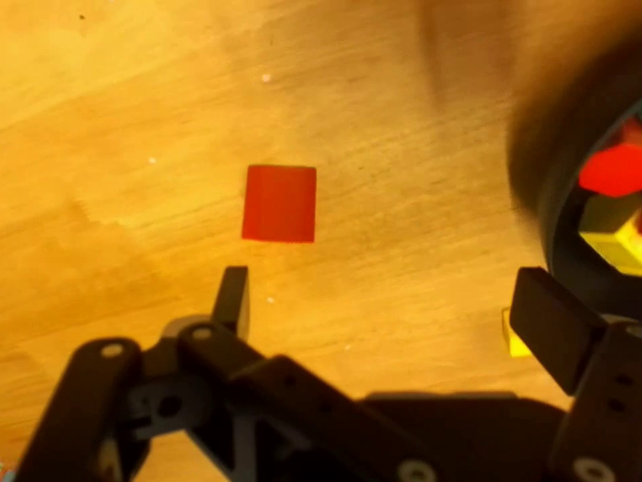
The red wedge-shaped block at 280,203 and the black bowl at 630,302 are 0.207 m apart.
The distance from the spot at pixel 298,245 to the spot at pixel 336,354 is 0.113 m.
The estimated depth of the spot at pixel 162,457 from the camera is 0.488 m.
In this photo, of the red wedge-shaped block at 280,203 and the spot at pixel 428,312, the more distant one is the spot at pixel 428,312.
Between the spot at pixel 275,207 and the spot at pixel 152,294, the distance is 0.135 m.
